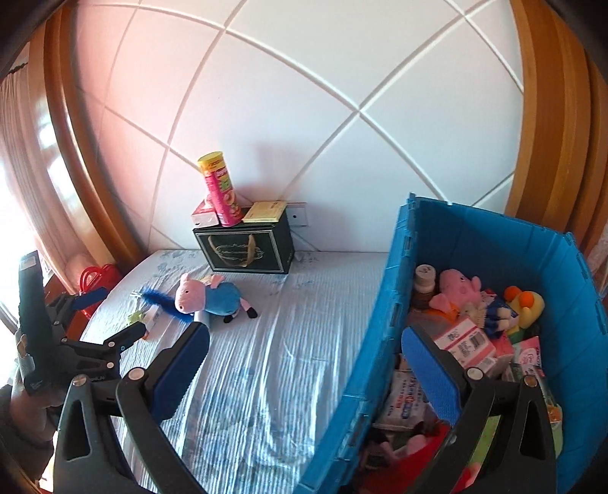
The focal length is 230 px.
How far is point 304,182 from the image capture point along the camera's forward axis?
2.086 ft

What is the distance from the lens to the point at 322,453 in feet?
0.453

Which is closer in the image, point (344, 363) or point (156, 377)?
point (156, 377)

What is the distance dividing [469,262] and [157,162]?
0.976 m

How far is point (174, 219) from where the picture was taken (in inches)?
33.12

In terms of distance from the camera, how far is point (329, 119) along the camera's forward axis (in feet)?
1.645

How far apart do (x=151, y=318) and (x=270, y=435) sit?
522mm

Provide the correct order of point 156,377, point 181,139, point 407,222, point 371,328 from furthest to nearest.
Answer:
point 181,139 → point 407,222 → point 371,328 → point 156,377

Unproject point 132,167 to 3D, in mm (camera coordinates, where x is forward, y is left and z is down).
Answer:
(698, 681, -357)

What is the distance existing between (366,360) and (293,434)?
1.063 feet

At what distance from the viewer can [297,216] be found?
709 millimetres

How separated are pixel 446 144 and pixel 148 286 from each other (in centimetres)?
110.5

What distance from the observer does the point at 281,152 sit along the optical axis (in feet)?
1.930

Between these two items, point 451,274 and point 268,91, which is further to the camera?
point 268,91

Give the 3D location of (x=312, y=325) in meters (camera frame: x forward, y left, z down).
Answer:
(0.575, -0.024, 0.171)

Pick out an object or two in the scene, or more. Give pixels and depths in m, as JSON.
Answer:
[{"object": "blue outfit", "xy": [209, 296], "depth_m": 0.575}, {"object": "black gift box", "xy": [243, 251], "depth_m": 0.680}, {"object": "pink plush", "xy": [456, 283], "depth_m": 0.403}, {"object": "blue crate", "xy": [380, 323], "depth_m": 0.222}, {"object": "blue feather toy", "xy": [160, 300], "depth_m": 0.676}]

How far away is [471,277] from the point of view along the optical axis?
1.381 ft

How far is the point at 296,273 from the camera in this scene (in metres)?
0.720
